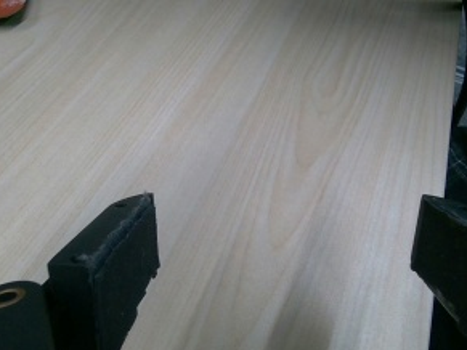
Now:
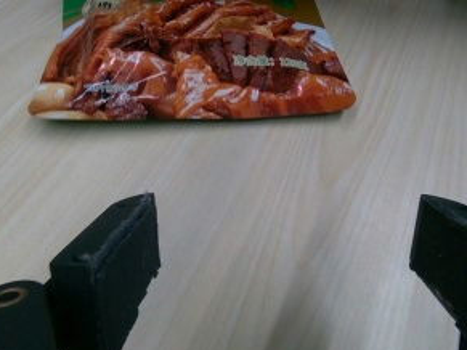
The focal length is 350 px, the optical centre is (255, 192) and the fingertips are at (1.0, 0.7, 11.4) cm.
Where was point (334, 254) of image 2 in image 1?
[311, 235]
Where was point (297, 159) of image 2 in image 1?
[273, 143]
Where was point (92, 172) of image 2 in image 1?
[64, 156]
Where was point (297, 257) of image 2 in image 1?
[274, 239]
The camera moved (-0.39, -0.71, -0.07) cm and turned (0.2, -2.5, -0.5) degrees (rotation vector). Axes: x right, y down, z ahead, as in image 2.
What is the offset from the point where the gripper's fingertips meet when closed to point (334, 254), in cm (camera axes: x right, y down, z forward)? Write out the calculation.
Match in image 1: (311, 235)
Lens distortion: small
Corrected for the turn = (311, 235) rotated by (-0.2, 2.5, 0.5) degrees = (326, 237)
Shift in y = 237 − 254 = -17 px
Pixels from centre = 237 − 192 = 45 px
Depth = (focal length × move down − pixels from centre × move ahead) ÷ shift = (350 × (-0.71) − 45 × (-0.07)) ÷ (-17) = (-248.5 − (-3.15)) ÷ (-17) = -245.35 ÷ (-17) = 14.4 cm
Right of the camera = (x − centre x) × depth ÷ focal length = (334 − 255) × 14.4 ÷ 350 = 3.3 cm
Down from the camera = (y − centre y) × depth ÷ focal length = (254 − 192) × 14.4 ÷ 350 = 2.6 cm
From the fingertips = (right, down, depth) − fingertips = (3.3, 2.6, 14.4) − (1.0, 0.7, 11.4) = (2.3, 1.9, 3.0) cm
Between the fingers? no
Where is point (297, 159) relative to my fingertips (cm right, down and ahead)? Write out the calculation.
Match in image 1: (273, 143)
Lens distortion: small
Corrected for the turn = (273, 143) rotated by (-0.2, 2.5, 0.5) degrees = (289, 144)
Shift in y = 144 − 159 = -15 px
Pixels from centre = 144 − 192 = -48 px
Depth = (focal length × move down − pixels from centre × move ahead) ÷ shift = (350 × (-0.71) − (-48) × (-0.07)) ÷ (-15) = (-248.5 − 3.36) ÷ (-15) = -251.86 ÷ (-15) = 16.8 cm
Right of the camera = (x − centre x) × depth ÷ focal length = (297 − 255) × 16.8 ÷ 350 = 2.0 cm
Down from the camera = (y − centre y) × depth ÷ focal length = (159 − 192) × 16.8 ÷ 350 = -1.6 cm
From the fingertips = (right, down, depth) − fingertips = (2.0, -1.6, 16.8) − (1.0, 0.7, 11.4) = (1.0, -2.3, 5.4) cm
Between the fingers? no
